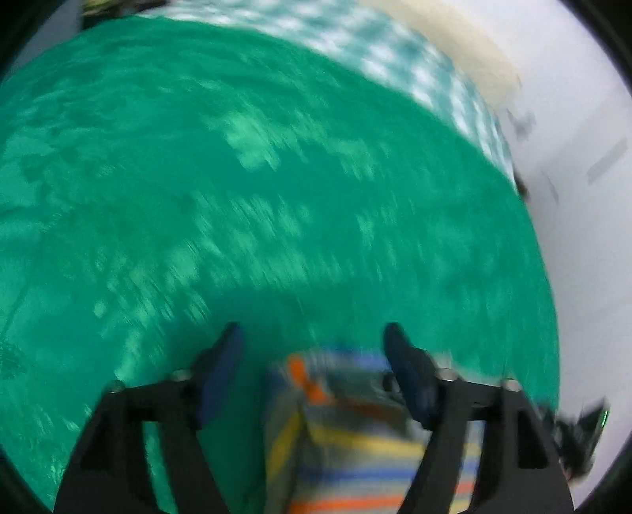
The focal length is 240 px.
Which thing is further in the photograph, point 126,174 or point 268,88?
point 268,88

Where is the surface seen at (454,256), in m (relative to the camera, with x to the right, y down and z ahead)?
(0.168, -0.008, 0.257)

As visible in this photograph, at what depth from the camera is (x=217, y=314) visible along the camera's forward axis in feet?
0.445

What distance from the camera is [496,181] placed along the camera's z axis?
20.93 inches

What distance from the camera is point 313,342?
15.1cm

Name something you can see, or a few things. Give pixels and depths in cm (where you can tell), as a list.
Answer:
- striped knit sweater (347, 443)
- green bedspread (277, 198): 18.8 cm

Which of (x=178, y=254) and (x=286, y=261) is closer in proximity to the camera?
(x=178, y=254)

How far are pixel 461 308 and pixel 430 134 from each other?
15.76 inches

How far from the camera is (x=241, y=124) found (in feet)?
0.698

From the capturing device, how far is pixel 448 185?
34.0 cm

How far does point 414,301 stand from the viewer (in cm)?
19.9

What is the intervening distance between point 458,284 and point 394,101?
0.445m

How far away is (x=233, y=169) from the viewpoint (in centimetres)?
18.4

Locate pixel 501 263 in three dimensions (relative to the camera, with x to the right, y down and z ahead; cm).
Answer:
(31.1, 0.1, 31.6)

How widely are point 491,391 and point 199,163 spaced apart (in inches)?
9.24

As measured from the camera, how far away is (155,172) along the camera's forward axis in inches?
6.07

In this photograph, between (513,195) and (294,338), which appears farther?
(513,195)

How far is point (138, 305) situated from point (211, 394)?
8.3 centimetres
